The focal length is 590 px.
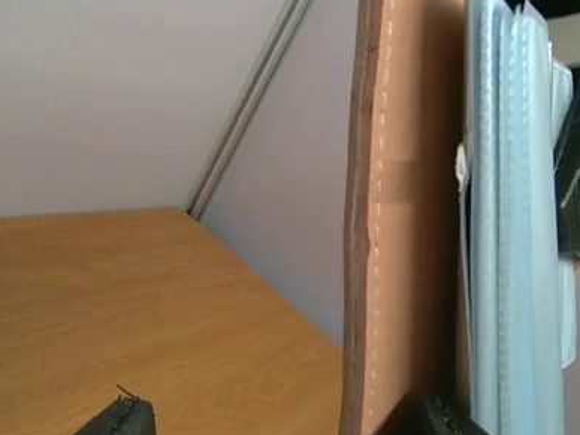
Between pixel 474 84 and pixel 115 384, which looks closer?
pixel 474 84

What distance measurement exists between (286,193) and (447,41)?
85.2 centimetres

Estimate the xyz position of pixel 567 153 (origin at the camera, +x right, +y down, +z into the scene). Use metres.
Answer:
(0.080, -0.019, 0.170)

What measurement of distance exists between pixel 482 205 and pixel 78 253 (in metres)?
0.71

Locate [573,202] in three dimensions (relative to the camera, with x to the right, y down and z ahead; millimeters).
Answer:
(77, -4, 160)

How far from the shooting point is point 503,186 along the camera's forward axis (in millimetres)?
94

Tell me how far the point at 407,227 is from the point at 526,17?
1.62 inches

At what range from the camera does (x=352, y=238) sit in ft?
0.29

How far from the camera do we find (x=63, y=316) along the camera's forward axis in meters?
0.62

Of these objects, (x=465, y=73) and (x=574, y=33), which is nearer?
(x=465, y=73)

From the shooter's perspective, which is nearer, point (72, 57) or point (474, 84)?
point (474, 84)

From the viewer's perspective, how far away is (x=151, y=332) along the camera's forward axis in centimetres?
67.4

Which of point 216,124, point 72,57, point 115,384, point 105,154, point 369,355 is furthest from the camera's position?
point 216,124

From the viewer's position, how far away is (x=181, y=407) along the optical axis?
0.59 metres

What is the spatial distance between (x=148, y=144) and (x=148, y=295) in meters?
0.24

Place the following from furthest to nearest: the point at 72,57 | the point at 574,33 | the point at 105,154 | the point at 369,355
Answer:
the point at 105,154 > the point at 72,57 > the point at 574,33 > the point at 369,355

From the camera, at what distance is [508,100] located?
0.09 m

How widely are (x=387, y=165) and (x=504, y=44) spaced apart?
0.092 ft

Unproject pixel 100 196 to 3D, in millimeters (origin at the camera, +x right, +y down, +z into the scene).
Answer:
(-275, -30, 844)

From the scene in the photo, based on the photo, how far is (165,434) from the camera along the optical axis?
1.816ft

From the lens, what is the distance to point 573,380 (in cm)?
75.2

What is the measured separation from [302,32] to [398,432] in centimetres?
89.0

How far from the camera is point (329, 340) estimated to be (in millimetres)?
866
